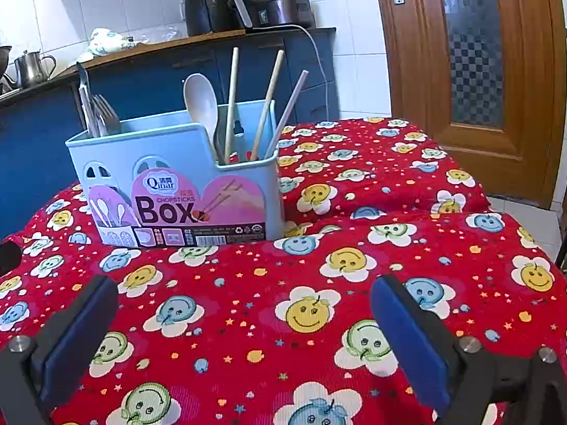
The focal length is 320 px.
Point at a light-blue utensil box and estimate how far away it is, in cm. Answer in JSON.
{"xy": [153, 181], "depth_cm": 25.6}
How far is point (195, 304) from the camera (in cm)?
20.7
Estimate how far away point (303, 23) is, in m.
1.350
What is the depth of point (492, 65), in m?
0.961
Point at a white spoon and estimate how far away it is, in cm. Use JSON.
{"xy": [199, 96], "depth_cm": 27.7}
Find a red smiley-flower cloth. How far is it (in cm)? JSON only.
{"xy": [243, 375], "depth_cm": 14.7}
